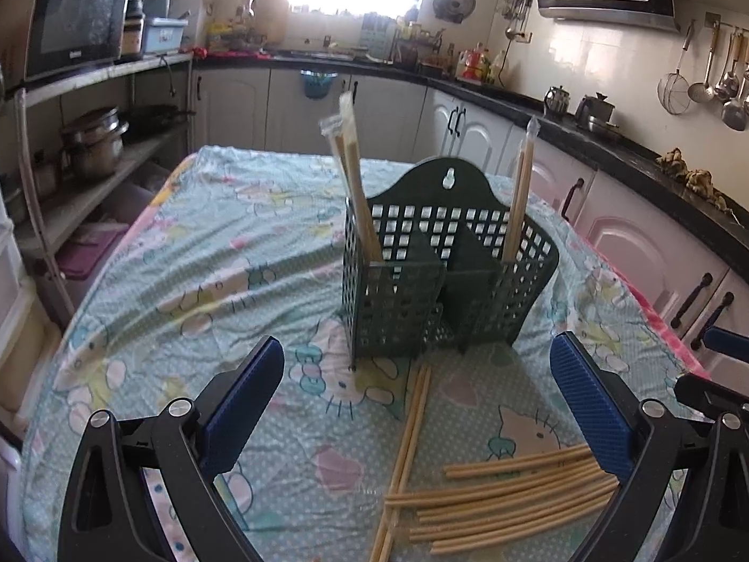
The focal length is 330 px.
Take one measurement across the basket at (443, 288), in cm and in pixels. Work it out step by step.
Physical span ≈ 17.5 cm
Edges: (436, 157), (457, 348)
Span in the image = √((457 − 436)² + (348 − 157)²) = 192 px
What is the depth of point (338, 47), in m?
1.70
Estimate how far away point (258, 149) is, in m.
1.52
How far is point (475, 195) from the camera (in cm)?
29.5
